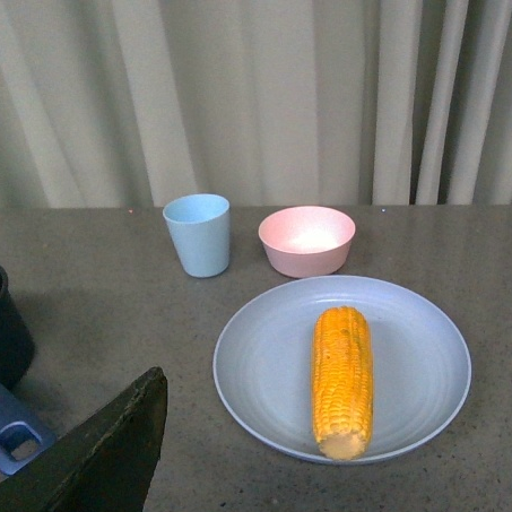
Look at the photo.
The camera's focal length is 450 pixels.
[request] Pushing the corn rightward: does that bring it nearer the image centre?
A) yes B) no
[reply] B
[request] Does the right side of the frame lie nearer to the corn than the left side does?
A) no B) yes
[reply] B
